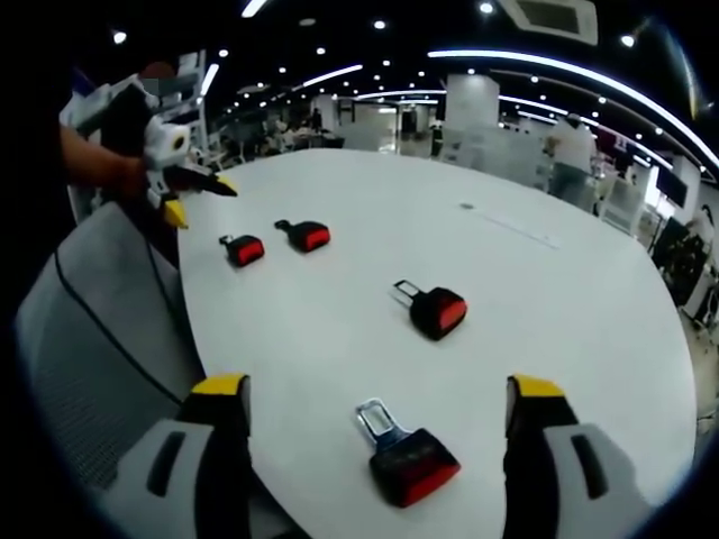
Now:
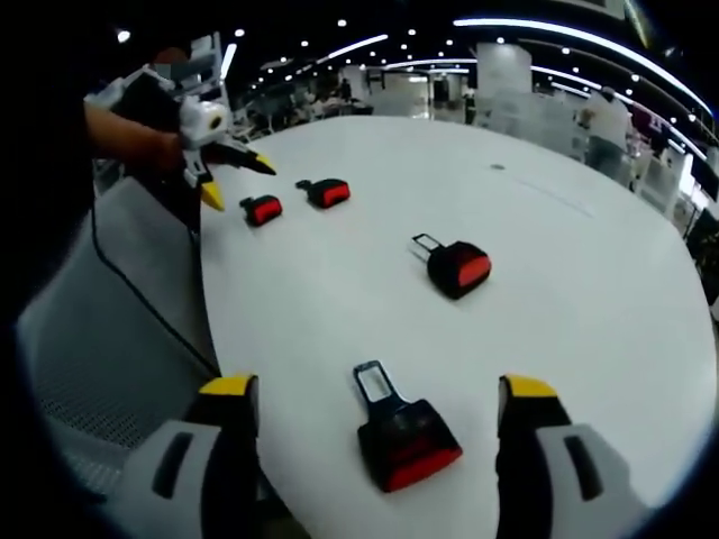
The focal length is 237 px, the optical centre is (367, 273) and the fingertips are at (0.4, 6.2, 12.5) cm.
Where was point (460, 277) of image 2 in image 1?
[441, 321]
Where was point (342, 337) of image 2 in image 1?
[335, 380]
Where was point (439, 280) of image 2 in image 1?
[421, 323]
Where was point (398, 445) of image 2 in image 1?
[408, 466]
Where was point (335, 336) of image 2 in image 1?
[332, 379]
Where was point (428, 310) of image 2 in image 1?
[413, 352]
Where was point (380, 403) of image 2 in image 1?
[384, 436]
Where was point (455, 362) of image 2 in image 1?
[443, 395]
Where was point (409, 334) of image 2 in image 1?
[399, 374]
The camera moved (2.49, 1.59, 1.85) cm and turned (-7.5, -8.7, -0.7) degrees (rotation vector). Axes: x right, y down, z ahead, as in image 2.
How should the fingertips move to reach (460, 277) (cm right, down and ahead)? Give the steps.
Same point in image 1: (441, 321)
Lens distortion: small
Corrected for the turn = (441, 321) rotated by (7.5, 8.7, 0.7) degrees = (481, 292)
Parallax in x = 481 - 460 = 21 px
Pixels from centre = 481 - 367 = 114 px
Depth = (focal length × move right - pixels from centre × move ahead) / parallax = (237 × 2.49 - 114 × 1.85) / 21 = (590.13 - 210.9) / 21 = 379.23 / 21 = 18.1 cm
Right of the camera ≈ 7.4 cm
Down from the camera ≈ 0.3 cm
From the fingertips = (right, down, depth) - fingertips = (7.4, 0.3, 18.1) - (0.4, 6.2, 12.5) = (7.0, -5.9, 5.6) cm
Between the fingers? no
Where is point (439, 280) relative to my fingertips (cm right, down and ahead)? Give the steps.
Same point in image 1: (421, 323)
Lens distortion: small
Corrected for the turn = (421, 323) rotated by (7.5, 8.7, 0.7) degrees = (459, 294)
Parallax in x = 459 - 439 = 20 px
Pixels from centre = 459 - 367 = 92 px
Depth = (focal length × move right - pixels from centre × move ahead) / parallax = (237 × 2.49 - 92 × 1.85) / 20 = (590.13 - 170.2) / 20 = 419.93 / 20 = 21.0 cm
Right of the camera ≈ 6.6 cm
Down from the camera ≈ 0.6 cm
From the fingertips = (right, down, depth) - fingertips = (6.6, 0.6, 21.0) - (0.4, 6.2, 12.5) = (6.2, -5.6, 8.5) cm
Between the fingers? no
